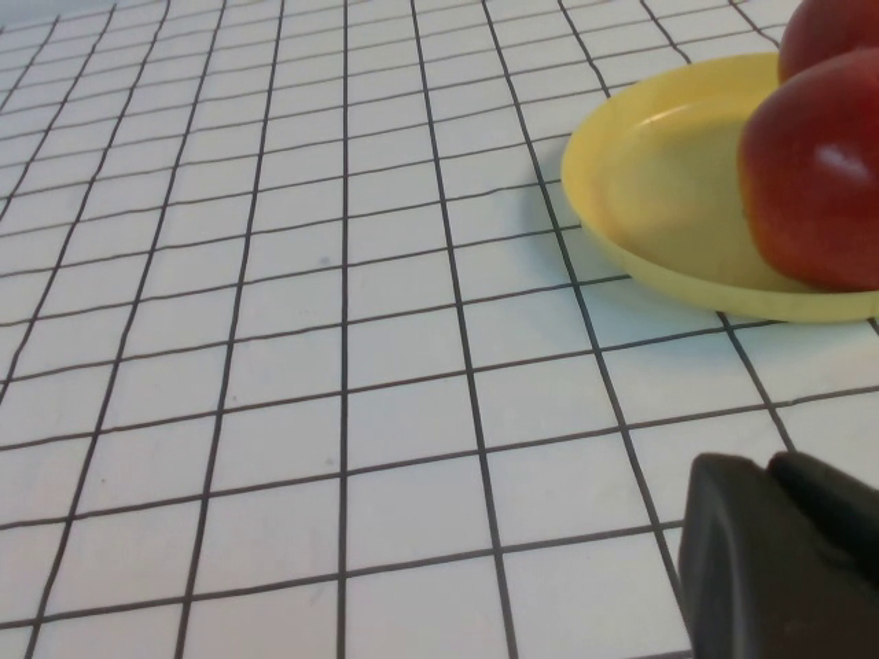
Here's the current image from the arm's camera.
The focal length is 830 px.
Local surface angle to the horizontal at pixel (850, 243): 85 deg
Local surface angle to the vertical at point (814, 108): 50 deg
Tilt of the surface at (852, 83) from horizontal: 20 deg
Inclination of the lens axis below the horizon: 41 deg
